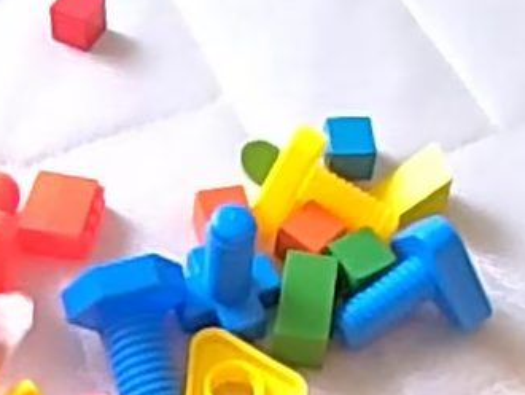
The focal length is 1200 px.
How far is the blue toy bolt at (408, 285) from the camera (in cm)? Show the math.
Opposite edges: (338, 312), (491, 312)
True size ≈ 5.9 cm
Apparent size = 491 − 338 = 153 px
Distance = focal length × true size ÷ apparent size = 1200 × 5.9 ÷ 153 = 46.3 cm
